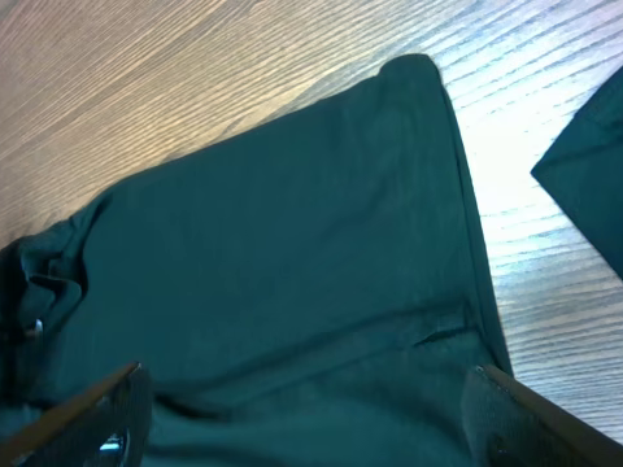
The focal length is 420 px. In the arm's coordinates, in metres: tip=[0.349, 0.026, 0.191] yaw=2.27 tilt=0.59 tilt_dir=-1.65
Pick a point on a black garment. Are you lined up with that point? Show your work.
Black garment: at (271, 270)
Where the gripper would land: (438, 279)
Gap right in the image: about -0.127 m
Gap up in the image: about -0.002 m
Image right, in the arm's axes = (cos(yaw), sin(yaw)) = (cos(2.27), sin(2.27)) = (-0.644, 0.765)
Image up, in the arm's axes = (-sin(yaw), cos(yaw)) = (-0.765, -0.644)
Move = gap right * image right + gap up * image up = -0.127 * (-0.644, 0.765) + (-0.002) * (-0.765, -0.644) = (0.083, -0.096) m
Goal = tip + move = (0.349, 0.026) + (0.083, -0.096) = (0.432, -0.070) m
Distance to move = sqrt(0.083^2 + (-0.096)^2) = 0.127 m
Lined up (within 0.02 m)? 0.127 >= 0.02, so no
